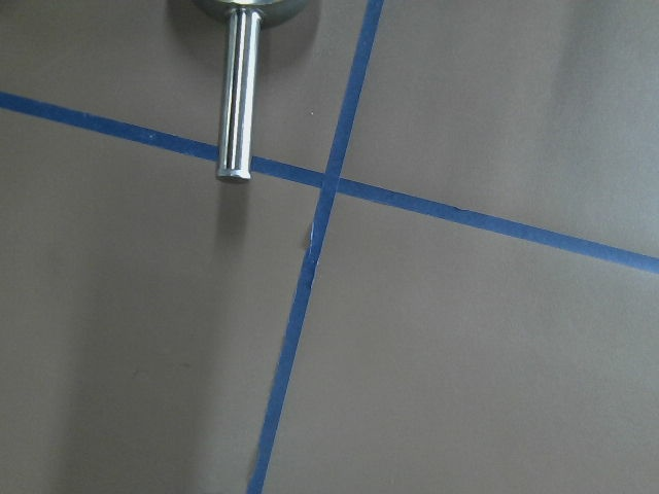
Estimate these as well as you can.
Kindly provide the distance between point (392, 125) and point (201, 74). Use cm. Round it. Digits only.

13

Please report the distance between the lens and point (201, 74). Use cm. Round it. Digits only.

30

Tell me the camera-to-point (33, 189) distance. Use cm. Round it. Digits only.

30

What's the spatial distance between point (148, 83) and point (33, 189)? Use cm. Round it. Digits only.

10

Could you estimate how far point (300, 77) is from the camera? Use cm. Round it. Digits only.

31

